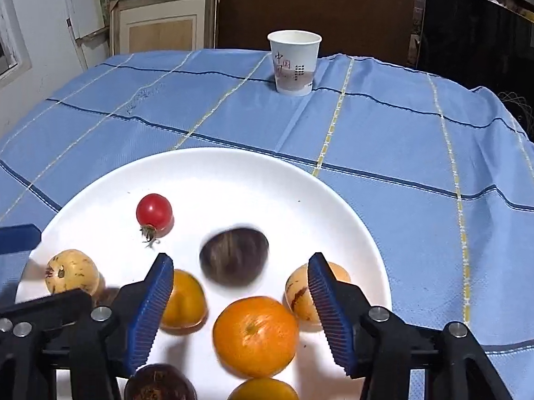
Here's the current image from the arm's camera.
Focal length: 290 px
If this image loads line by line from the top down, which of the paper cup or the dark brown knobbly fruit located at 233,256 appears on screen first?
the paper cup
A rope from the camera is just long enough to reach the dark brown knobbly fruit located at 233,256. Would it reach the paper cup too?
no
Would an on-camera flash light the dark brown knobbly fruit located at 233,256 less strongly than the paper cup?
no
